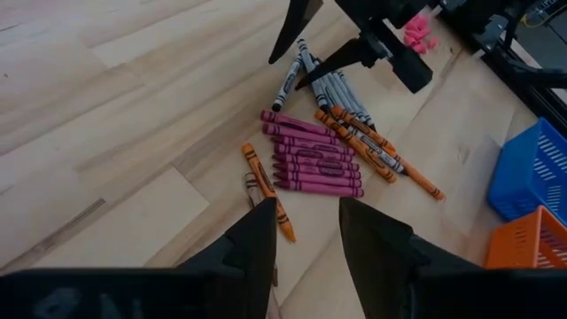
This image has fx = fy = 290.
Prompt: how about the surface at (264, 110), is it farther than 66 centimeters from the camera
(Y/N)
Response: N.

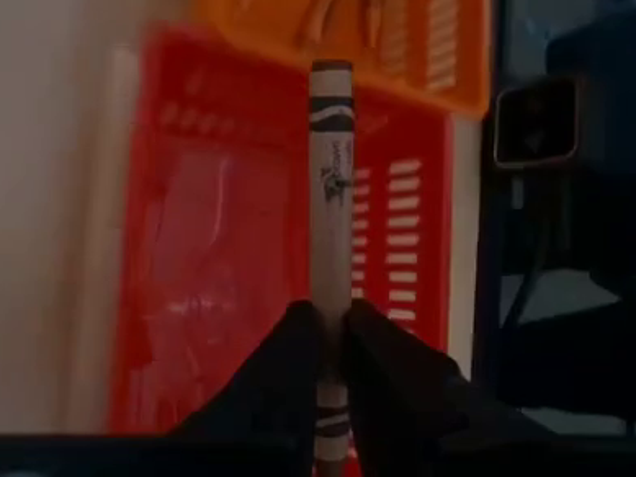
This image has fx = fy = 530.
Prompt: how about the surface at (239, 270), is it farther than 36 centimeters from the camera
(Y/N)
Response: N.

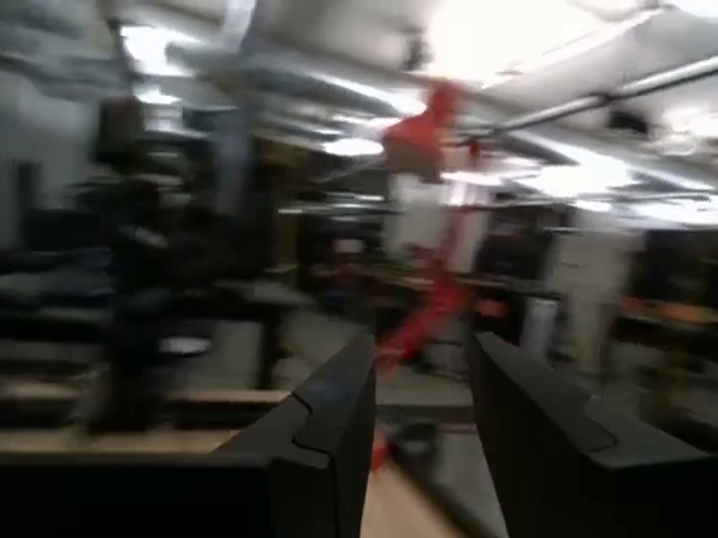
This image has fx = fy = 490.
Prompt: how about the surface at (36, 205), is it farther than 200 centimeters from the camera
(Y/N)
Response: Y.

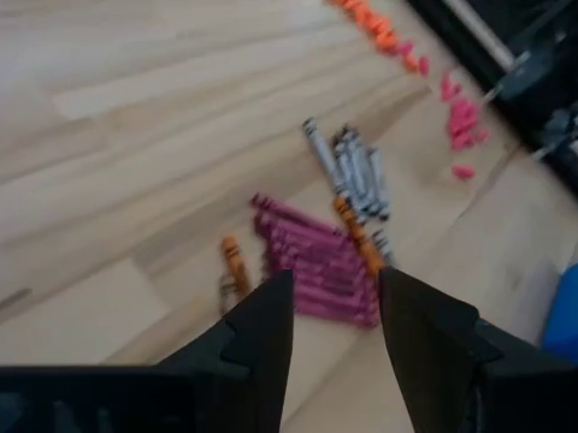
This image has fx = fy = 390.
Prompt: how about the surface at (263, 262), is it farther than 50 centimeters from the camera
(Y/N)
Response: N.

